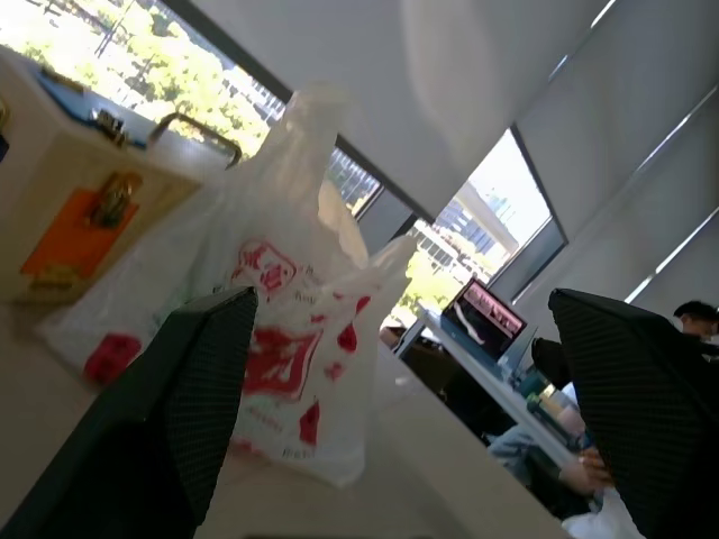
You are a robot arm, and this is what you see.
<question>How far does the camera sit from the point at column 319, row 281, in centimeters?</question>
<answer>Depth: 33.9 centimeters.</answer>
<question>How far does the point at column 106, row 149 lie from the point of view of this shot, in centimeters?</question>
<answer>Somewhere near 27.0 centimeters.</answer>
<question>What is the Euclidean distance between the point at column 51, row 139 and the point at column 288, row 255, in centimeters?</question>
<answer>15.8 centimeters</answer>
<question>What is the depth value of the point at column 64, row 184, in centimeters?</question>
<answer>Around 26.8 centimeters.</answer>
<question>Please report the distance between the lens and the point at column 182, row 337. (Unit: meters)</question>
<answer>0.070 meters, roughly.</answer>
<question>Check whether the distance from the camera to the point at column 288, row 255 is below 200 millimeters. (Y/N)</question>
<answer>N</answer>
